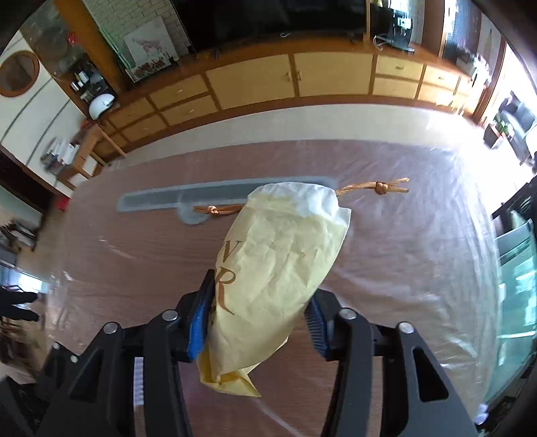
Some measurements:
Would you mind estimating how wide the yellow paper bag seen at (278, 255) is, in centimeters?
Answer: Best guess: 5 cm.
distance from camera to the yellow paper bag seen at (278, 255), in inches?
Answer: Its depth is about 4 in.
